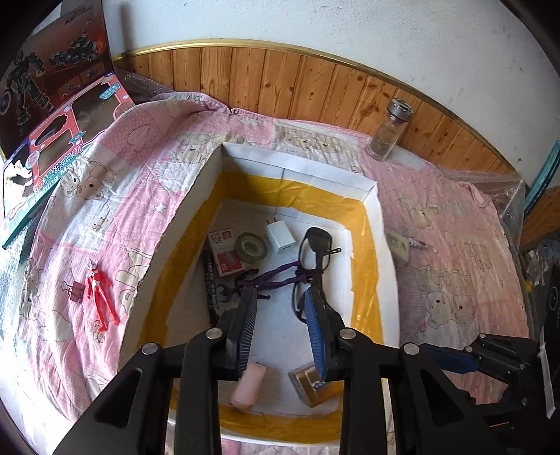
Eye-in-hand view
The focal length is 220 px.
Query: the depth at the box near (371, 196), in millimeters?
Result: The box near (371, 196) sits about 279 millimeters away.
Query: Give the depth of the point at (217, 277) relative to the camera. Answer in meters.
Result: Around 0.280 meters.
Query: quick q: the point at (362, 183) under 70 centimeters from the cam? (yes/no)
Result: Yes.
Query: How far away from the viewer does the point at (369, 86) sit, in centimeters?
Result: Roughly 44.8 centimeters.
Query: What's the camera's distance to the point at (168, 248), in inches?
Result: It's about 7.4 inches away.
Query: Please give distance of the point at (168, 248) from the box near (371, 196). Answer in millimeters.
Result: Close to 262 millimeters.
